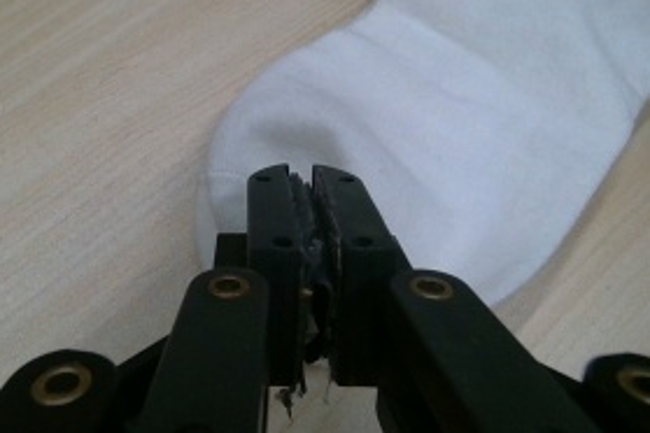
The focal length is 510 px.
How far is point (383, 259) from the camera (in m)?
0.07
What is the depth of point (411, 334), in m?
0.06
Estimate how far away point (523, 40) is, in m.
0.15
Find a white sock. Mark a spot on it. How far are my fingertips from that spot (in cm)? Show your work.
Where the fingertips would meet: at (301, 217), depth ≈ 11.4 cm
White sock: at (469, 96), depth ≈ 14.0 cm
Forward = object depth − fingertip depth = 14.0 − 11.4 = 2.6 cm
Right of the fingertips ≈ 4.9 cm
Down from the fingertips ≈ -3.2 cm
Straight-line distance = √(forward² + right² + down²) = √(2.6² + 4.9² + (-3.2)²) = 6.4 cm
